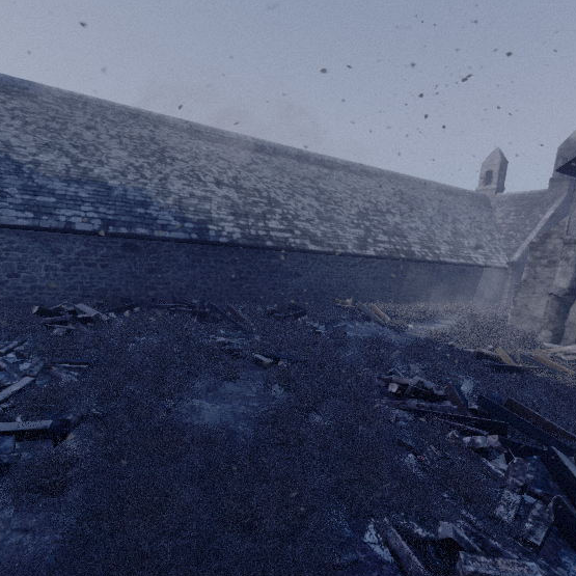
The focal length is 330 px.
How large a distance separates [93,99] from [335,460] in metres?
18.8

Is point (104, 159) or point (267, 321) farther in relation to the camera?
point (104, 159)

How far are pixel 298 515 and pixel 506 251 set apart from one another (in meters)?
26.3

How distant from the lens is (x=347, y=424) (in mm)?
5088

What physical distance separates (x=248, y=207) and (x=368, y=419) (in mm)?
11859

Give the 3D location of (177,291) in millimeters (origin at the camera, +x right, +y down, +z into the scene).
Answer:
(-4269, 118, 12681)

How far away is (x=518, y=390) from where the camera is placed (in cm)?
731

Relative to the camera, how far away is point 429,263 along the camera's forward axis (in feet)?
63.0

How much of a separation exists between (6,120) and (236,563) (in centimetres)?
1647

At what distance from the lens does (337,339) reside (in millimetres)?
9673

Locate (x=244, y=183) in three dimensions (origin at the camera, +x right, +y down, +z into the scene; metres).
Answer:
(-2.18, -5.20, 16.40)

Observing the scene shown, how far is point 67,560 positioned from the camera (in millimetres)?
2618

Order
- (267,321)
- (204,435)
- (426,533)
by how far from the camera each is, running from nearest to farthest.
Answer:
(426,533) → (204,435) → (267,321)

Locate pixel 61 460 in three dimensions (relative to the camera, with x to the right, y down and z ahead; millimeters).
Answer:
(-2536, 1928, 3617)

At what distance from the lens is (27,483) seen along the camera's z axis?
136 inches

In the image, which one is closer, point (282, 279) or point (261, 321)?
point (261, 321)

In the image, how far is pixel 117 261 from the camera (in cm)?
1150

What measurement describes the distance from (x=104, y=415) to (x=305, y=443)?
300cm

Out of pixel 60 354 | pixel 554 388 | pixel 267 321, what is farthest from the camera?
pixel 267 321

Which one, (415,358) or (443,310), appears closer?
(415,358)

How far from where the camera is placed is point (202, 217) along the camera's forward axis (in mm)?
13460

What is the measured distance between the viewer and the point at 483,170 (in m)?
31.2

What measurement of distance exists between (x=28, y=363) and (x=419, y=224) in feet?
68.1
